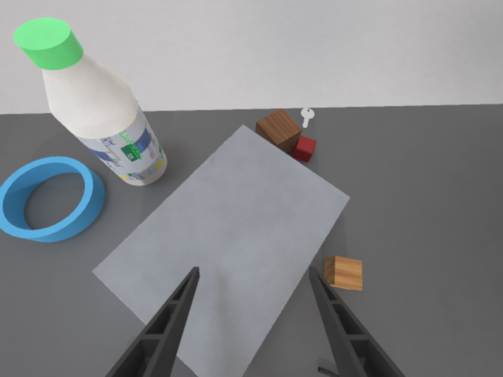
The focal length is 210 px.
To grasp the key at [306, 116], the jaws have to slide right.
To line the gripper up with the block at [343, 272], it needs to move 3.6 inches right.
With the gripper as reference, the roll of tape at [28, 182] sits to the left.
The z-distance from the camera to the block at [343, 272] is 8.5 inches.
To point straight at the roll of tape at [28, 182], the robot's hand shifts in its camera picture up.
